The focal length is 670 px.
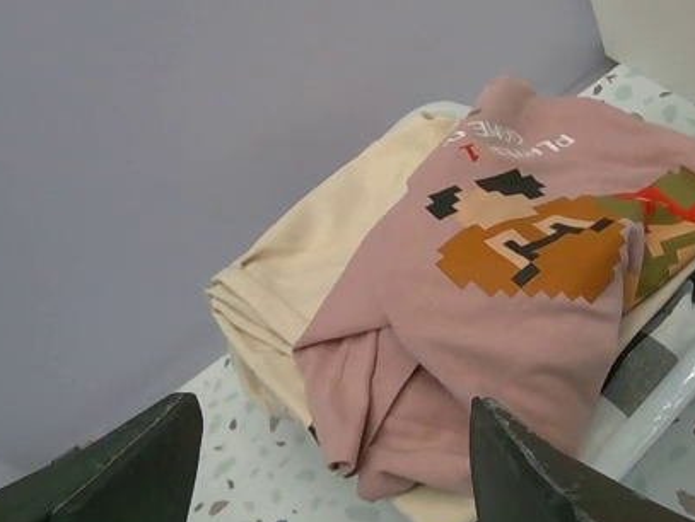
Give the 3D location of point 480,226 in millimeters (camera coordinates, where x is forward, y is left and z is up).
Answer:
(354, -71, 18)

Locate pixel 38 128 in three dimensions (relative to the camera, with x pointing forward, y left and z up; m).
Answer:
(0.551, 0.250, 0.106)

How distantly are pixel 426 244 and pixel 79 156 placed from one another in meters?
0.355

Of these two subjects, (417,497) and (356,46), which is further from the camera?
(356,46)

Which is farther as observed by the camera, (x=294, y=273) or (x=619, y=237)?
(x=294, y=273)

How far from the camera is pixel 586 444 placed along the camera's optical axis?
0.333 metres

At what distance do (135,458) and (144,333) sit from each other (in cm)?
61.1

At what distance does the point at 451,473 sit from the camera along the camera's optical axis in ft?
1.063

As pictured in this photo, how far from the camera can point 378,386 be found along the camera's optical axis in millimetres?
370

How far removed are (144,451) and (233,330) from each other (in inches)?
15.02

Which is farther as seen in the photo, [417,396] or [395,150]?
[395,150]

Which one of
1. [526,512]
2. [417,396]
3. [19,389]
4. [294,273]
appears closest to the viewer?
[526,512]

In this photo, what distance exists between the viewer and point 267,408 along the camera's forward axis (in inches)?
17.87

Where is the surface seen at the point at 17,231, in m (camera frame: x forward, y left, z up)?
(0.590, 0.288, 0.026)

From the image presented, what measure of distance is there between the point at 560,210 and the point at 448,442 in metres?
0.143

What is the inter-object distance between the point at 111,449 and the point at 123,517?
1.2cm

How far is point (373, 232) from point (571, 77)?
1.201ft

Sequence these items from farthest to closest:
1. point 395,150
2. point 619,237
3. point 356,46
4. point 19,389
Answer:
point 19,389 > point 356,46 > point 395,150 > point 619,237

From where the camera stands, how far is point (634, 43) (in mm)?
613

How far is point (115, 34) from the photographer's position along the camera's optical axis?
1.749ft

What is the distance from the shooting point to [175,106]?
57.8 cm

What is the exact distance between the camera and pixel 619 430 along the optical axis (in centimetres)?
33.3

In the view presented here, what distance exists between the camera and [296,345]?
1.405ft
